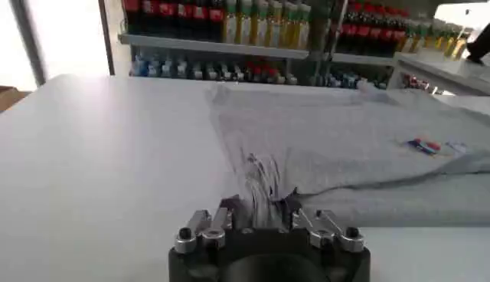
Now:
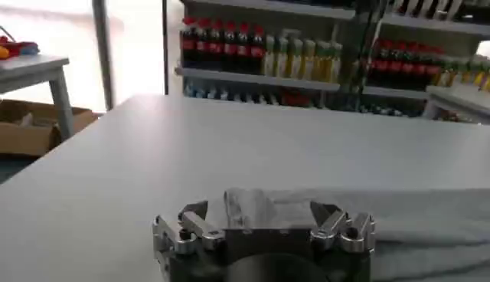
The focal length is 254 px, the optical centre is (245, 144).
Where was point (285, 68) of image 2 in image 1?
[250, 34]
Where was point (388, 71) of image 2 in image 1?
[357, 36]
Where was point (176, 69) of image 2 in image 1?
[120, 36]
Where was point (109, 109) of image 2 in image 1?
[41, 83]
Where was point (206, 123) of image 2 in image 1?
[164, 116]
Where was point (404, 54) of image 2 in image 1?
[372, 17]
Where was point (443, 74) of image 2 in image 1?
[408, 39]
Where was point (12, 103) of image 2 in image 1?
out of view
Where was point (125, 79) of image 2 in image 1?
[57, 48]
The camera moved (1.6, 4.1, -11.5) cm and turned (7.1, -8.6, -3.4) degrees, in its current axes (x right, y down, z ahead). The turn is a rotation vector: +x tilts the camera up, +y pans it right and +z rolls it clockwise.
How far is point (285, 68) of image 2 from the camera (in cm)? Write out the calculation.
In image 1: (250, 34)
Lens distortion: small
Corrected for the turn = (250, 34) rotated by (-7.1, 8.6, 3.4) degrees = (293, 70)
Disparity in x = 293 − 285 = 8 px, too small to triangulate
Depth by eye ≈ 134.8 cm
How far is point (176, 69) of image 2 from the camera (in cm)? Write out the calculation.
In image 1: (120, 36)
Lens distortion: small
Corrected for the turn = (120, 36) rotated by (-7.1, 8.6, 3.4) degrees = (174, 71)
Disparity in x = 174 − 176 = -2 px, too small to triangulate
Depth by eye ≈ 131.4 cm
